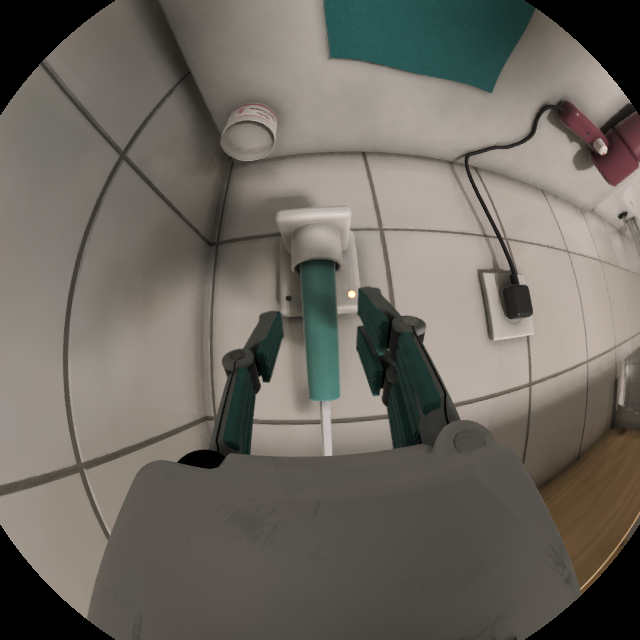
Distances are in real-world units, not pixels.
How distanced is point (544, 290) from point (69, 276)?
1.656 feet

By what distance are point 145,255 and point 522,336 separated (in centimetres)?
42.0

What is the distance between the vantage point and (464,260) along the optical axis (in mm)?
237

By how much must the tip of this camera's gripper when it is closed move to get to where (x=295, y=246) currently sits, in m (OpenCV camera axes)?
(-0.020, -0.067, 0.043)

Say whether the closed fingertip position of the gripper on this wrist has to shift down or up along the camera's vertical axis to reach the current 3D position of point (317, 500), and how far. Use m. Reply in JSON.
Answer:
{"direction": "down", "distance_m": 0.019}

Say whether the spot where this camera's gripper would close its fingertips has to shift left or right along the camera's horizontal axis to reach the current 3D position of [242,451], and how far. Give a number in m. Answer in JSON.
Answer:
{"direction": "left", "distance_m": 0.024}

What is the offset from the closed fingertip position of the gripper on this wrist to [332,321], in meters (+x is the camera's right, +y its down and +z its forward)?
(0.009, -0.008, 0.037)

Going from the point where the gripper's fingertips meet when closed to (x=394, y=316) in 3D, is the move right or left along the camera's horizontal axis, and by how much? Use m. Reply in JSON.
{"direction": "right", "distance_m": 0.033}

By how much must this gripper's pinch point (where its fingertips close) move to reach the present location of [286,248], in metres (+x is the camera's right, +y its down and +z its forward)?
(-0.035, -0.082, 0.096)

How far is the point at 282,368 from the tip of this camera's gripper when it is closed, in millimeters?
111

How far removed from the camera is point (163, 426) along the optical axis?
14.6cm

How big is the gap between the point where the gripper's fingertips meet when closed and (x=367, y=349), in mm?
28

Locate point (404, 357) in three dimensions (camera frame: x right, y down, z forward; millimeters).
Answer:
(30, 13, 76)

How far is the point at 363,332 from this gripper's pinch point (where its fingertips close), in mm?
28

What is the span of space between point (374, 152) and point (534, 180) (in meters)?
0.334

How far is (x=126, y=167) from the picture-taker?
0.326 feet

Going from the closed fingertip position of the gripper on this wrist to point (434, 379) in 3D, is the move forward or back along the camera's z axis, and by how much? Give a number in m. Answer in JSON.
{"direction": "back", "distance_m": 0.072}

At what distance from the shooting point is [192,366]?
0.682 feet

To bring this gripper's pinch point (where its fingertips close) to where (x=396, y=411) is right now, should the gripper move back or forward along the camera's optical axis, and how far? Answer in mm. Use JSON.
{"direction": "back", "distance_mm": 48}

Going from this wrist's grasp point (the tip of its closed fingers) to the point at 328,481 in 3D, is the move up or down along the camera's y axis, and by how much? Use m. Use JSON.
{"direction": "down", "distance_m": 0.019}
